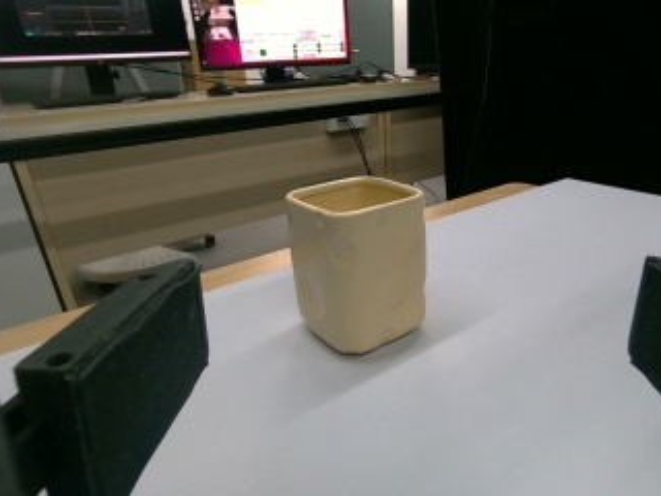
Q: How much more depth does point (643,199) have than the cup located at (358,259)? Roughly is fine. Write numbers in words.
A: thirty-one centimetres
Q: Please give distance of the cup located at (358,259) from point (480,156). Roughly is fine. Write numbers in words.
A: one hundred forty-five centimetres
Q: point (288,147) further than 100 centimetres from cam
A: yes
Q: Is the distance from the camera to point (480,156) greater than the distance to point (360,430)?
A: yes
Q: I need the actual distance from point (288,147) to point (360,430), not the on-screen one. Roughly is fine. Write numbers in words.
A: one hundred forty-one centimetres
